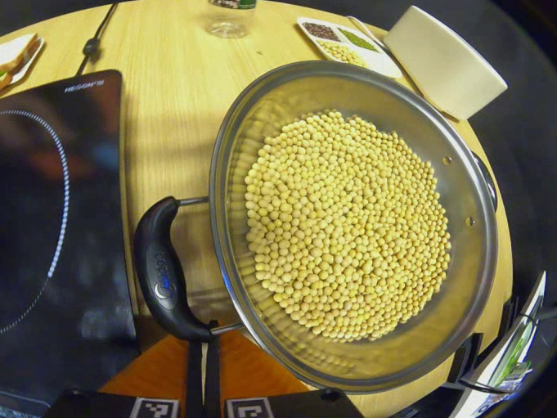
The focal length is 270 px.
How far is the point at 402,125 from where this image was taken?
233mm

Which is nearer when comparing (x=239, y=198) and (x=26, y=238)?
(x=26, y=238)

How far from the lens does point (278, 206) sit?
185 mm

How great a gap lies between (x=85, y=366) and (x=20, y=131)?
189mm

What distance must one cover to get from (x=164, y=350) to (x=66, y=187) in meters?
0.120

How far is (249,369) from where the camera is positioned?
9.2 cm

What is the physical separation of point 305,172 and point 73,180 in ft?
0.541

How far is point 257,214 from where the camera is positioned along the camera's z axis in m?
0.179

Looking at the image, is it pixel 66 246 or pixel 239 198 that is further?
pixel 239 198

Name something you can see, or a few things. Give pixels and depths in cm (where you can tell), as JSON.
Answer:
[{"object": "round wooden table", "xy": [160, 98], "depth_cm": 19.3}, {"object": "sectioned snack tray", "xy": [348, 45]}, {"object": "induction cooktop", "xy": [5, 245], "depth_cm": 8.9}]

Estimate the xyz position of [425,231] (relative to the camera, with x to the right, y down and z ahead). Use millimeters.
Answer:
(143, 22, 220)

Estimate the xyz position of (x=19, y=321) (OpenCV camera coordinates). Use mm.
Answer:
(-141, 76, 80)

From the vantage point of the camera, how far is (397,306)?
19.4cm

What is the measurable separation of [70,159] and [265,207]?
0.136m

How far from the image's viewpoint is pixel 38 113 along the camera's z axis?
0.391 ft

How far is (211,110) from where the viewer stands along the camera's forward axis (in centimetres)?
20.9

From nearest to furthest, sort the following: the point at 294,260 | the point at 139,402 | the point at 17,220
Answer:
1. the point at 139,402
2. the point at 17,220
3. the point at 294,260

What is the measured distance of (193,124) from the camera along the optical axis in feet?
0.648
